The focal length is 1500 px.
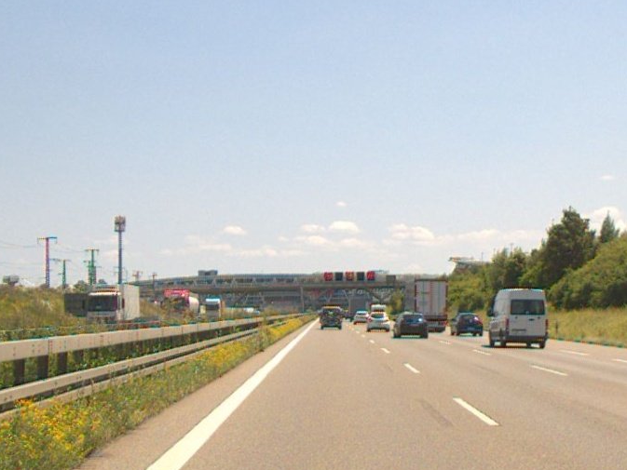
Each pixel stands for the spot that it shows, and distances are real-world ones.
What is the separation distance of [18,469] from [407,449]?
561cm

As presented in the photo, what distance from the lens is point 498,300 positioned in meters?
69.6

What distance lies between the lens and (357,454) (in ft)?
52.9

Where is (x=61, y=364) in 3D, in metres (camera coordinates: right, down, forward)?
(-3.24, 1.60, 19.46)

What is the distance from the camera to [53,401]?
14.6 m

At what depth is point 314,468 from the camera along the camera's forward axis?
14676mm

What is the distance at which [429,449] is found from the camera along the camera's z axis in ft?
55.1

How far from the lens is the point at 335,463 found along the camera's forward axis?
1521 centimetres

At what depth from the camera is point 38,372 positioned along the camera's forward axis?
1743cm

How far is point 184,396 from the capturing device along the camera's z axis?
26.0m

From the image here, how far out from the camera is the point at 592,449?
55.1 ft

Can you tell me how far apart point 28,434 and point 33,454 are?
19 cm

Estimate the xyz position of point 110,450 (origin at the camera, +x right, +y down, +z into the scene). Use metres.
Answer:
(-2.21, 2.25, 16.40)

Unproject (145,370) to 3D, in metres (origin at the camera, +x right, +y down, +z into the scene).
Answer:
(-2.62, 2.03, 23.58)
